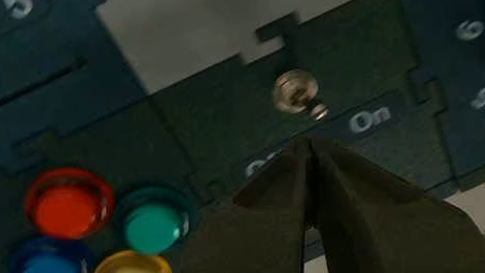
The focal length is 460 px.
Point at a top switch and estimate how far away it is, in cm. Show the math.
Location: (297, 92)
Endpoints: (297, 113), (305, 72)
Size in pixels = sqrt((305 - 297)^2 + (113 - 72)^2) = 42 px
True size: about 1.7 cm
Depth = focal length * true size / size in pixels = 460 * 1.7 / 42 = 18.6 cm
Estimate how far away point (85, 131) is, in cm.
17.1
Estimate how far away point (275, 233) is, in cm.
7.9
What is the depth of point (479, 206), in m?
0.331
